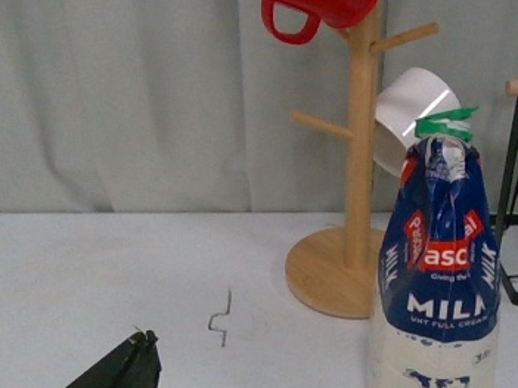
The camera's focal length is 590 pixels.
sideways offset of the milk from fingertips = Right by 4 centimeters.
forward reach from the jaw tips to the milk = 16 centimeters.
